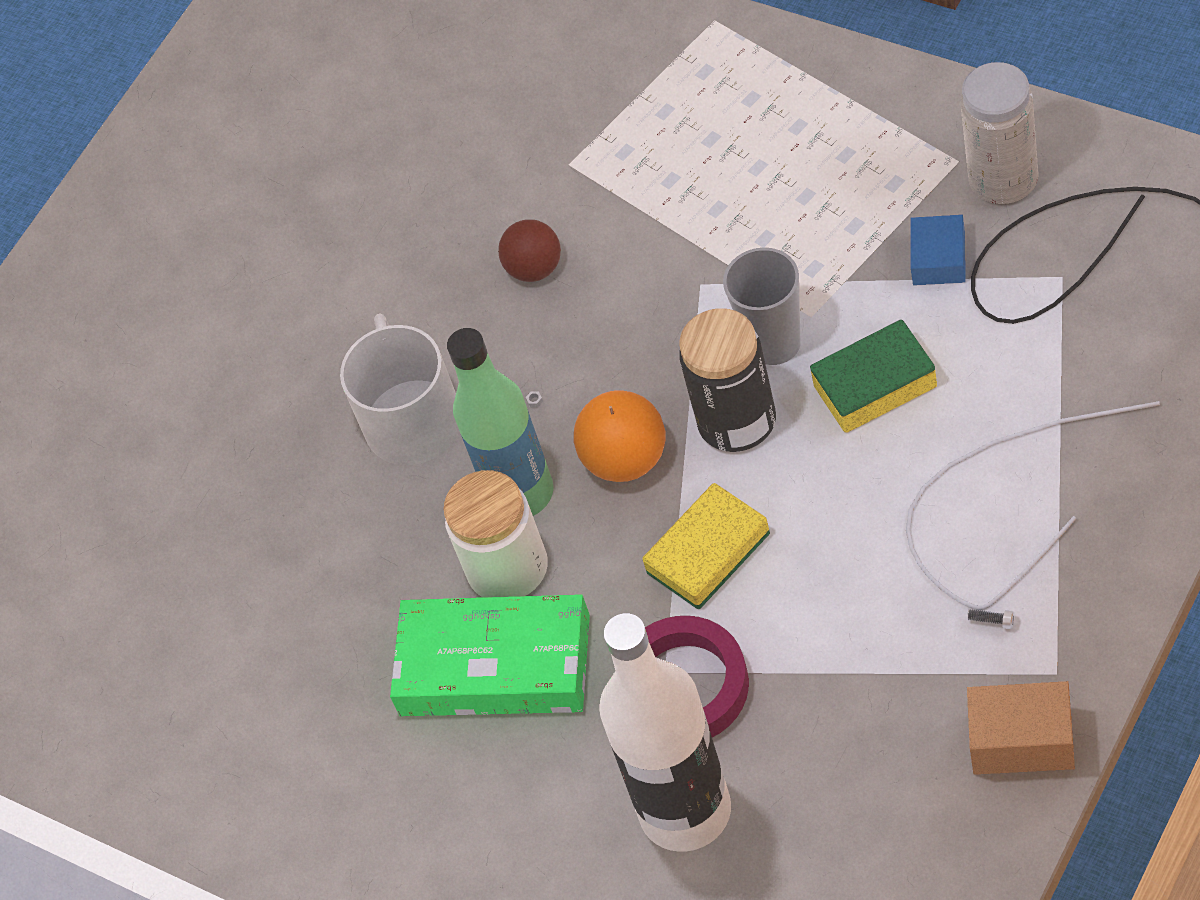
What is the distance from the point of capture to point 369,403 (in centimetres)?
263.6

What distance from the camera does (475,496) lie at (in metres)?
2.44

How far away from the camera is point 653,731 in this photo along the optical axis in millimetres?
2199

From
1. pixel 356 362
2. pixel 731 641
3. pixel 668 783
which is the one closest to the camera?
pixel 668 783

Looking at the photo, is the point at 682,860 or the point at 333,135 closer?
the point at 682,860

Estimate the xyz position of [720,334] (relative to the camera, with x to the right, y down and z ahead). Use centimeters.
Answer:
(10.1, -9.7, 246.4)

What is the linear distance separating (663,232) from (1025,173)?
0.33 m

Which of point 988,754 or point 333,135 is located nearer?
point 988,754

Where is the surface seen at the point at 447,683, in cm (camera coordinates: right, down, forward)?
(-12.6, 19.3, 244.0)

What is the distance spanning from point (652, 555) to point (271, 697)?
0.35m

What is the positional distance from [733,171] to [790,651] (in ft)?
1.66

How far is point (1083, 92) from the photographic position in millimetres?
3856

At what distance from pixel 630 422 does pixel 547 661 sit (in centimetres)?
22.2

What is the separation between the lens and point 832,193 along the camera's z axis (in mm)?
2684

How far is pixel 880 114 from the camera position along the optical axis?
272.4cm

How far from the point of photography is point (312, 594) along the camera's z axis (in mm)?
2552

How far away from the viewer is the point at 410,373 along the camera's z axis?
2.64 meters
